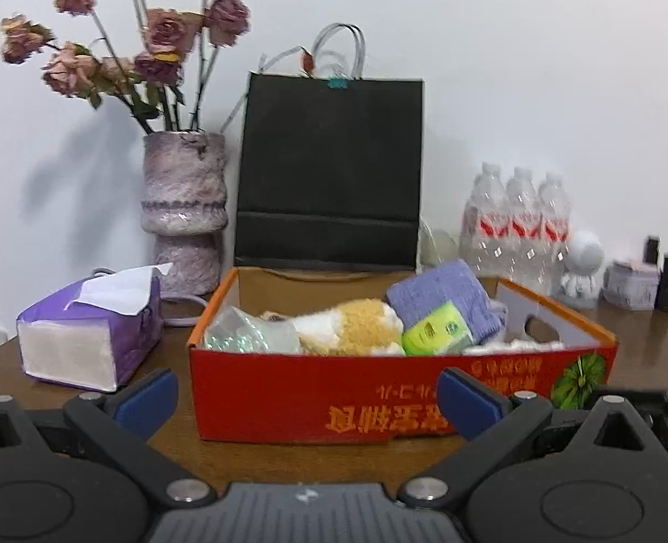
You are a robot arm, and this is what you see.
The estimated distance from the surface at (49, 331) to the black paper bag near (331, 177) is 39.5 cm.
The depth gap between the surface at (94, 322) and the farther black paper bag near (331, 177) is 26.8 cm.
Weighing the surface at (498, 120) against the surface at (479, 460) for camera distance, the nearer is the surface at (479, 460).
The distance from the surface at (479, 460) to the surface at (94, 322) is 29.5 cm.
Subtracting the depth of the surface at (102, 303) from that of the surface at (542, 331) gives 9.1 cm.
The estimated depth of the surface at (49, 331) from the camera is 26.8 cm.
Relative to the camera, the surface at (402, 43) sits at a depth of 59.9 cm.
The surface at (542, 331) and the surface at (498, 120) are 41.0 cm apart.
